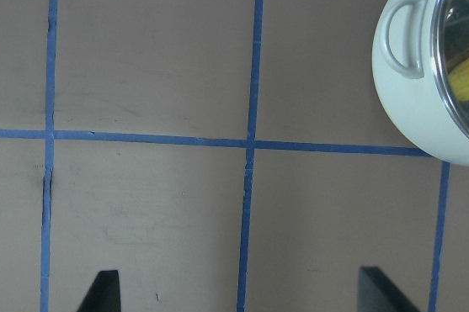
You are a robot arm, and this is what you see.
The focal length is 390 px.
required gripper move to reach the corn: 10.2 inches right, 3.7 inches up and 10.4 inches forward
